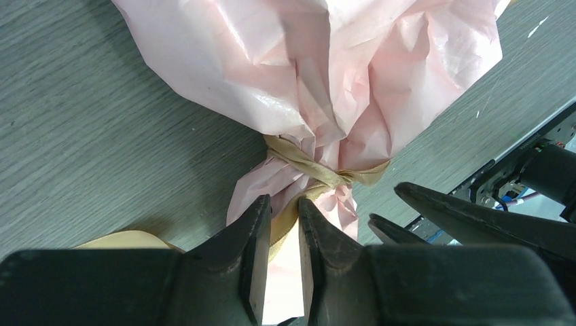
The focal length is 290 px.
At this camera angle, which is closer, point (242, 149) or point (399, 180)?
point (242, 149)

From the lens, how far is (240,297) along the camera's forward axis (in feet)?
0.203

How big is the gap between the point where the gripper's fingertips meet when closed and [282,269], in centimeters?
6.0

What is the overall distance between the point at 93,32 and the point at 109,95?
0.028 metres

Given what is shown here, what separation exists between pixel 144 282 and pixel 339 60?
93mm

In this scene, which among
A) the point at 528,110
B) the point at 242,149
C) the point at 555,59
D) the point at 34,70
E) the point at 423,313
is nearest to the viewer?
the point at 423,313

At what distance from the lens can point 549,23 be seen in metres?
0.275

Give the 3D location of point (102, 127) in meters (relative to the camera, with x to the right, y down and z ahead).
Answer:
(-0.092, -0.018, 0.145)

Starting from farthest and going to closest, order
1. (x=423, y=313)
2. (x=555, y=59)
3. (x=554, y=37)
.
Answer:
(x=555, y=59) → (x=554, y=37) → (x=423, y=313)

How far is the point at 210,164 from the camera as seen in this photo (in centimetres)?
18.4

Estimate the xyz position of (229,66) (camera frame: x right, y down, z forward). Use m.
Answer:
(-0.022, -0.037, 0.111)

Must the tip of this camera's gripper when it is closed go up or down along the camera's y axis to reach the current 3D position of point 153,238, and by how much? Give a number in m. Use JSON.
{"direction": "down", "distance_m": 0.030}

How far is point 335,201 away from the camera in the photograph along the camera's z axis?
0.169 metres

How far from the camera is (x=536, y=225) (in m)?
0.118

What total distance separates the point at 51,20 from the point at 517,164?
483 mm

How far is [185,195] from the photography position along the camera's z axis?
7.35 inches

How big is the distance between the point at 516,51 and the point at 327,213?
0.851 feet

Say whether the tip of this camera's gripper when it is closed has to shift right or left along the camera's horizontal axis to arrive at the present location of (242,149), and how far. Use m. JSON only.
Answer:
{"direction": "left", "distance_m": 0.026}

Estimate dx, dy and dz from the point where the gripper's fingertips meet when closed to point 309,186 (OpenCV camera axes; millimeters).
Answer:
(14, -7, 2)

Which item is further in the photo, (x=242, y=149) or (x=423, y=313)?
(x=242, y=149)

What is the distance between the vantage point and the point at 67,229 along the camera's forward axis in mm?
163

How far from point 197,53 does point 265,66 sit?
26mm

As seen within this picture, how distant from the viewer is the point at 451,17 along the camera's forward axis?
5.20 inches

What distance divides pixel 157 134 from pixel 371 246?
0.150 meters

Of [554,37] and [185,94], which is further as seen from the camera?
[554,37]

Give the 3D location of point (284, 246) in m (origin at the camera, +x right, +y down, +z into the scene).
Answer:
(-0.002, 0.047, 0.168)

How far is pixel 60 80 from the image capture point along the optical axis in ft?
0.420
